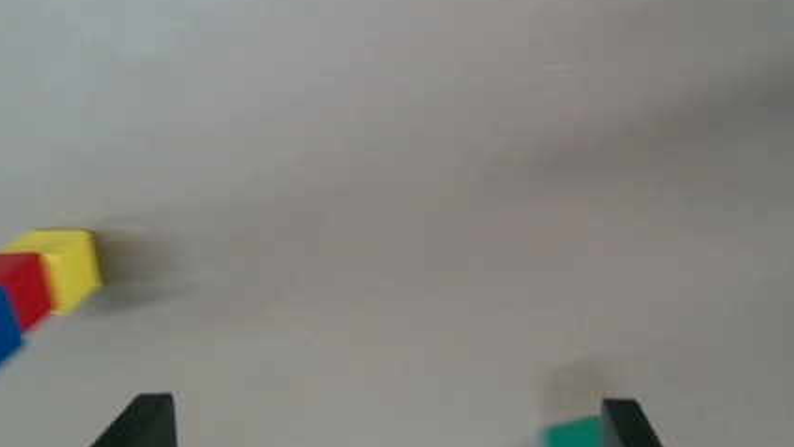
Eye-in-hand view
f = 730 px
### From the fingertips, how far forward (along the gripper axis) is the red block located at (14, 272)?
approximately 32.2 cm

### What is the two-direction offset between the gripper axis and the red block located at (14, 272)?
left 27.8 cm, down 5.7 cm

